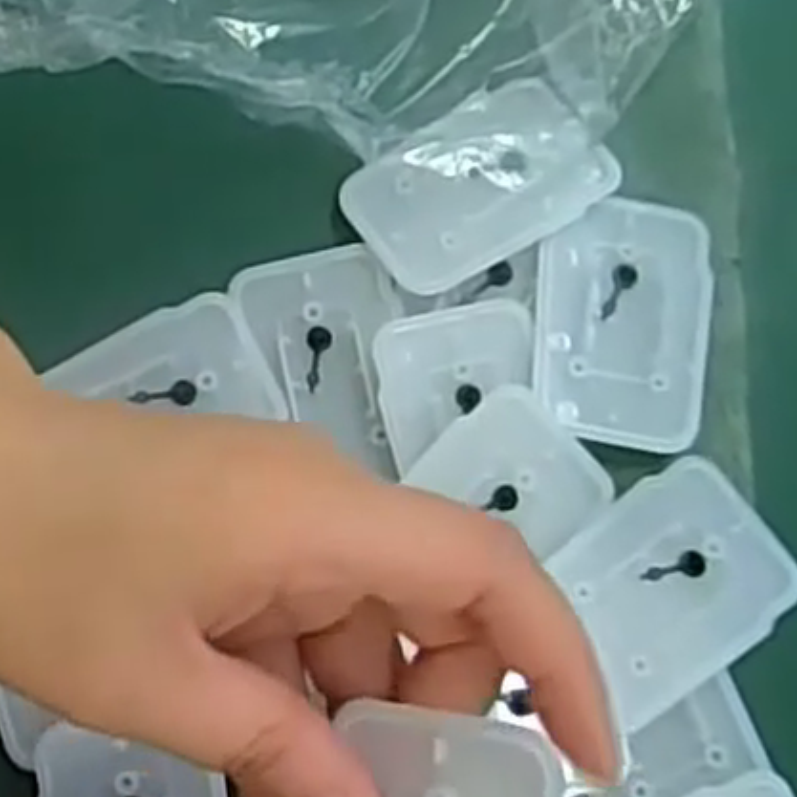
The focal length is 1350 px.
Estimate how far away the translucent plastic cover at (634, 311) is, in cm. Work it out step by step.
Opposite edges: (622, 197), (622, 448)
Physical size ≈ 6.6 cm
Size in pixels = 448 - 197 = 251 px
Depth = focal length * physical size / size in pixels = 1350 * 6.6 / 251 = 35.5 cm
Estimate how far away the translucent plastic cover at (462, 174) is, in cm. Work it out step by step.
Opposite edges: (372, 253), (583, 122)
Physical size ≈ 6.7 cm
Size in pixels = sqrt((583 - 372)^2 + (253 - 122)^2) = 248 px
Depth = focal length * physical size / size in pixels = 1350 * 6.7 / 248 = 36.5 cm
